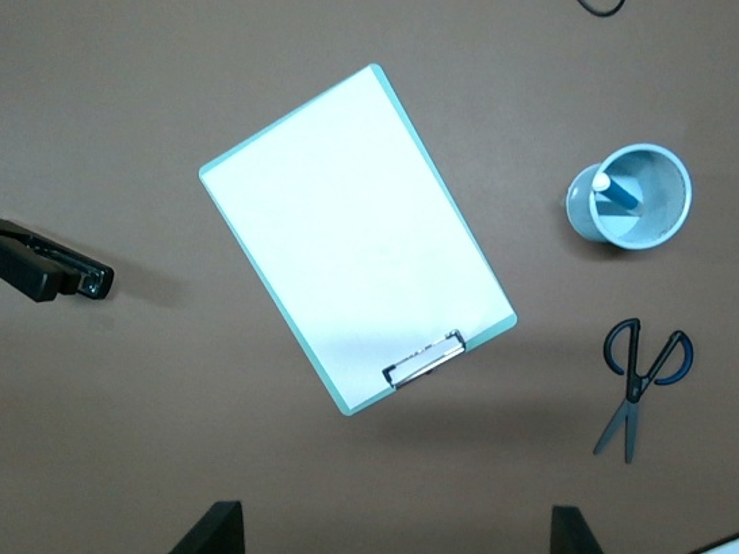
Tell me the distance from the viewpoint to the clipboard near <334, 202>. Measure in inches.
The clipboard near <334, 202> sits about 21.8 in away.
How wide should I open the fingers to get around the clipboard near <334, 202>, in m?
Probably around 0.222 m.
